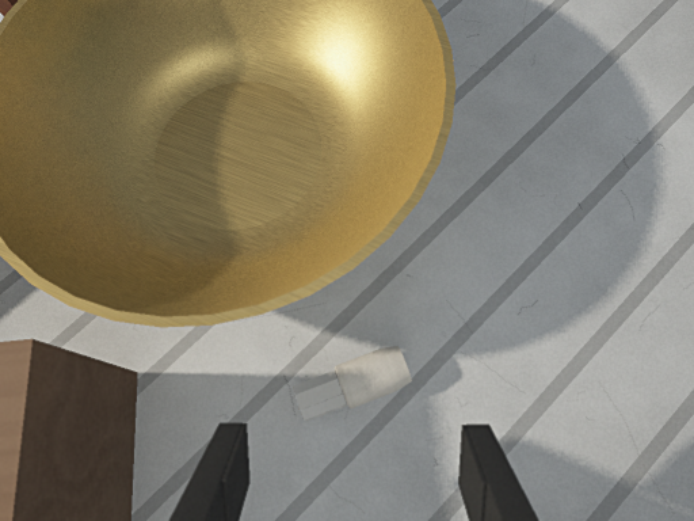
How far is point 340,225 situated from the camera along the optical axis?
18.7 cm

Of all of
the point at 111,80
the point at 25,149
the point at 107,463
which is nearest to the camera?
the point at 107,463

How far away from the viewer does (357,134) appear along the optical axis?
0.679 feet

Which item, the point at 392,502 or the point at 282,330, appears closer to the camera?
the point at 392,502

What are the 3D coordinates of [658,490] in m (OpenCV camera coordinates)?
(0.098, 0.072, 0.168)

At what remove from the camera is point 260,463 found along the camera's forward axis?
177mm

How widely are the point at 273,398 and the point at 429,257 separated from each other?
0.247 ft

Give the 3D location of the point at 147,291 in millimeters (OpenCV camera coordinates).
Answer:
(-64, 10, 171)

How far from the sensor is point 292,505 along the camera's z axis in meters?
0.172

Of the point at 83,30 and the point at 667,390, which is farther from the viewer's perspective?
the point at 83,30

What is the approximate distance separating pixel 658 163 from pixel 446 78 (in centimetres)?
9.8

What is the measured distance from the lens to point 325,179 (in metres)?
0.206

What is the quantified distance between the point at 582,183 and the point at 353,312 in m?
0.101

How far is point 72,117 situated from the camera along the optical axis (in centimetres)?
20.4

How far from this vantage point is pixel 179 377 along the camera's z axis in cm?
18.8

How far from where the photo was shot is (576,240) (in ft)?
0.644

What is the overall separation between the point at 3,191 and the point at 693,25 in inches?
10.77

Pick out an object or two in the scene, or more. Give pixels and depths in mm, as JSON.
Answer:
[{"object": "plug", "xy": [353, 383], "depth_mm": 172}, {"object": "bowl", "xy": [213, 147], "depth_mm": 214}]
